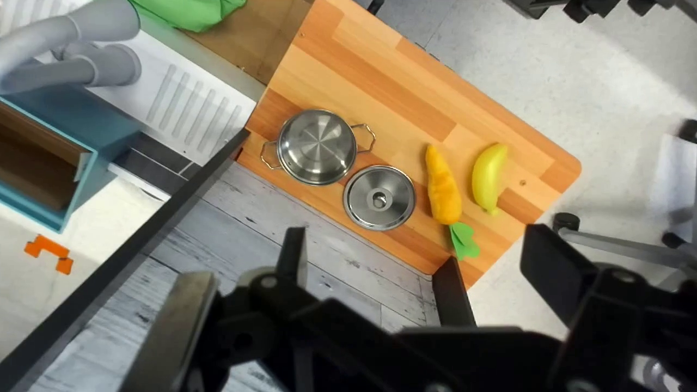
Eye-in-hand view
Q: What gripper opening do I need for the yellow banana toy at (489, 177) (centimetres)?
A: Approximately 3.8 centimetres.
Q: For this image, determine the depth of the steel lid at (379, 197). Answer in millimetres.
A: Approximately 541 millimetres.
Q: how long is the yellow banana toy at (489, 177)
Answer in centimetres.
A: Approximately 8.5 centimetres.
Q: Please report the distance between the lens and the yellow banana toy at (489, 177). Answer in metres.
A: Approximately 0.498 metres.
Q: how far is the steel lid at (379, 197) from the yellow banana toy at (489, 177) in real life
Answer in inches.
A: Approximately 5.6 inches.
